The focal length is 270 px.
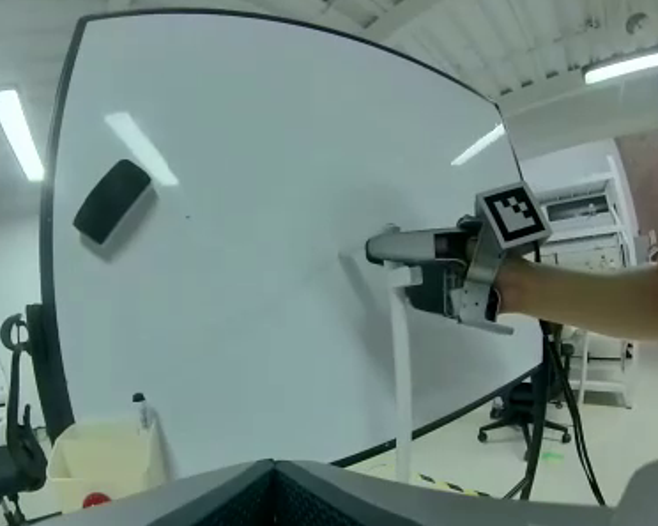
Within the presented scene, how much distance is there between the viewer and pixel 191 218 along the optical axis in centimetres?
33.4

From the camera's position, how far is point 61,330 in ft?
0.73

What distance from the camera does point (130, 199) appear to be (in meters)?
0.28

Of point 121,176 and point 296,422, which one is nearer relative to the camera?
point 121,176

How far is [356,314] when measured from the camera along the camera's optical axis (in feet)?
1.40

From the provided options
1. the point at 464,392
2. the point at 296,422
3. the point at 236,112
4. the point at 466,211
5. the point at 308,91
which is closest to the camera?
the point at 296,422

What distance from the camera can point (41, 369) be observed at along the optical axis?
0.19m

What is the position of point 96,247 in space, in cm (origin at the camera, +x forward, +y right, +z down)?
(26.6, -29.3, -3.4)

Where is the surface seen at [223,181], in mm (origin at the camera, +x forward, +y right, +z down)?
(366, -146, -122)

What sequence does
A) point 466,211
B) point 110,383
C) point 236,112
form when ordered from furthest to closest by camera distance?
1. point 466,211
2. point 236,112
3. point 110,383

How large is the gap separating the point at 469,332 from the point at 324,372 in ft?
1.19

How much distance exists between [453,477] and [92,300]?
188.5 cm

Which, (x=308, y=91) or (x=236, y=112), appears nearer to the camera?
(x=236, y=112)

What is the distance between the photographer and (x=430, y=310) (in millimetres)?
330

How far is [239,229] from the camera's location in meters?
0.36

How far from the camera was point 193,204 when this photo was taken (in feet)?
1.11

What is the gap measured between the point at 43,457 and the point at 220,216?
148.1 cm

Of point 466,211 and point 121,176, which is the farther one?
point 466,211

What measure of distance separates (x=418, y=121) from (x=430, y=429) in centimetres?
66.4

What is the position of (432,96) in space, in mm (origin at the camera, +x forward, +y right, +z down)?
(673, 282, -440)

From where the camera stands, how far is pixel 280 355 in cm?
35.5

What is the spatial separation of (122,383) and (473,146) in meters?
0.93

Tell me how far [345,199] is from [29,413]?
1653 mm
